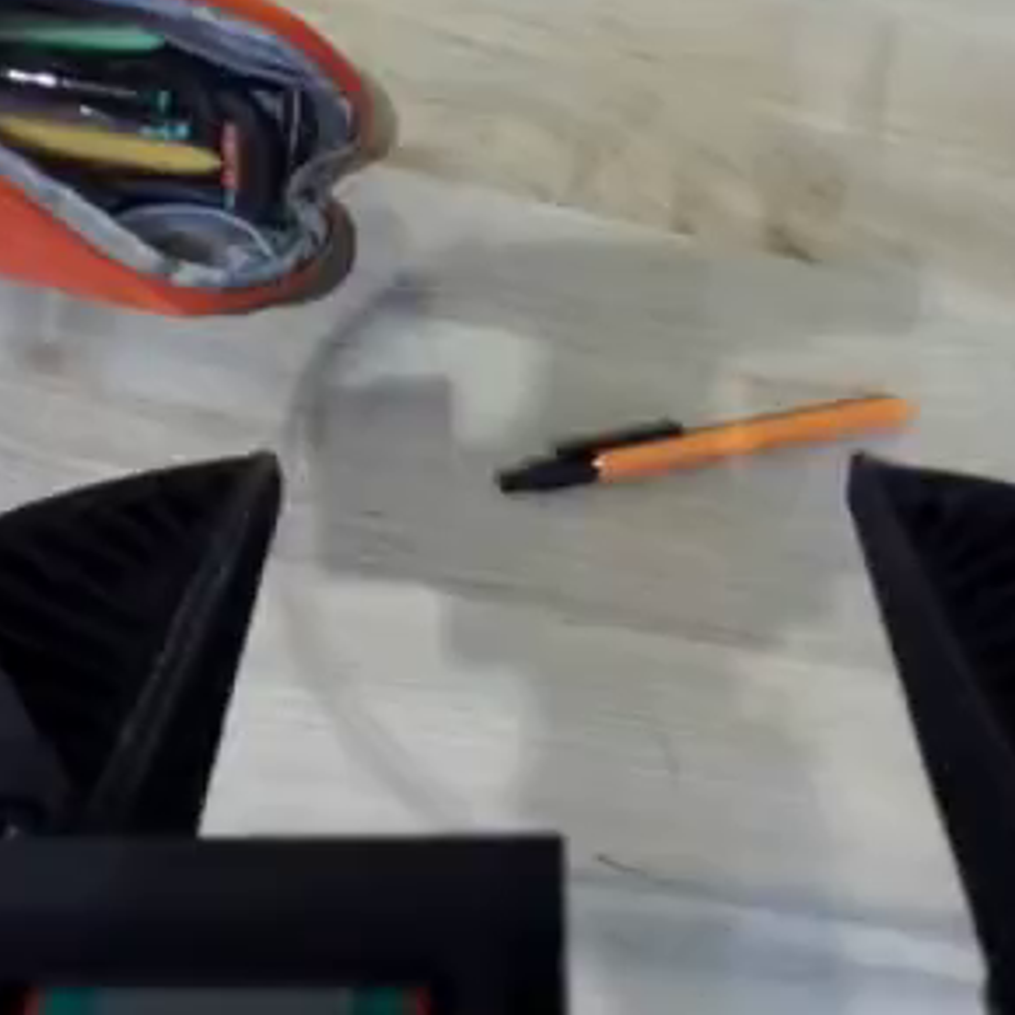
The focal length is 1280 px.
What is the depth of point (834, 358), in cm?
44.7
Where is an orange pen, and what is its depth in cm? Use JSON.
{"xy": [712, 442], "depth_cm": 43.5}
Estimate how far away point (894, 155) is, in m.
0.447
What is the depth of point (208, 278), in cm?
34.0
